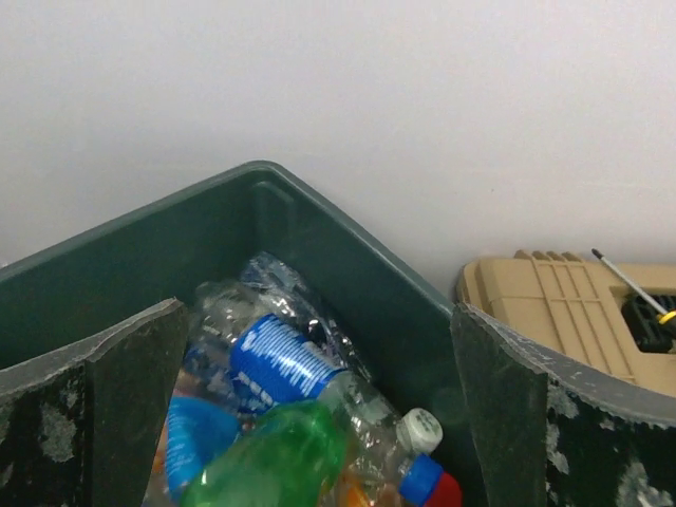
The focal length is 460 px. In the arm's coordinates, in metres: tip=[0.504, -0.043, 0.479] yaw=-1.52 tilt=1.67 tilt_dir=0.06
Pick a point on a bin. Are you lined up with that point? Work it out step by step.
Bin: at (181, 243)
Where the gripper would land if lowered vertically: (308, 463)
Gap right in the picture ≈ -0.108 m
Gap up in the picture ≈ 0.164 m
Picture right, in the arm's axes = (cos(yaw), sin(yaw)) = (cos(-1.52), sin(-1.52)) = (0.051, -0.999)
Picture up, in the arm's axes = (-sin(yaw), cos(yaw)) = (0.999, 0.051)
Move = gap right * picture right + gap up * picture up = -0.108 * (0.051, -0.999) + 0.164 * (0.999, 0.051) = (0.158, 0.116) m
Target = tip + move = (0.504, -0.043) + (0.158, 0.116) = (0.662, 0.073) m
Distance to move = sqrt(0.158^2 + 0.116^2) = 0.196 m
Lined up (within 0.02 m)? 0.196 >= 0.02, so no
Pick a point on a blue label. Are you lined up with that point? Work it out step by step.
Blue label: at (283, 370)
Where the gripper would land if lowered vertically: (308, 463)
Gap right in the picture ≈ -0.022 m
Gap up in the picture ≈ 0.083 m
Picture right, in the arm's axes = (cos(yaw), sin(yaw)) = (cos(-1.52), sin(-1.52)) = (0.051, -0.999)
Picture up, in the arm's axes = (-sin(yaw), cos(yaw)) = (0.999, 0.051)
Move = gap right * picture right + gap up * picture up = -0.022 * (0.051, -0.999) + 0.083 * (0.999, 0.051) = (0.082, 0.026) m
Target = tip + move = (0.504, -0.043) + (0.082, 0.026) = (0.586, -0.017) m
Distance to move = sqrt(0.082^2 + 0.026^2) = 0.086 m
Lined up (within 0.02 m)? 0.086 >= 0.02, so no
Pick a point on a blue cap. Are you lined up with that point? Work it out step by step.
Blue cap: at (423, 475)
Where the gripper would land if lowered vertically: (308, 463)
Gap right in the picture ≈ 0.076 m
Gap up in the picture ≈ 0.015 m (as if seen from straight overhead; perspective puts the point's pixel below the landing spot)
Picture right, in the arm's axes = (cos(yaw), sin(yaw)) = (cos(-1.52), sin(-1.52)) = (0.051, -0.999)
Picture up, in the arm's axes = (-sin(yaw), cos(yaw)) = (0.999, 0.051)
Move = gap right * picture right + gap up * picture up = 0.076 * (0.051, -0.999) + 0.015 * (0.999, 0.051) = (0.019, -0.075) m
Target = tip + move = (0.504, -0.043) + (0.019, -0.075) = (0.523, -0.118) m
Distance to move = sqrt(0.019^2 + (-0.075)^2) = 0.077 m
Lined up (within 0.02 m)? 0.077 >= 0.02, so no
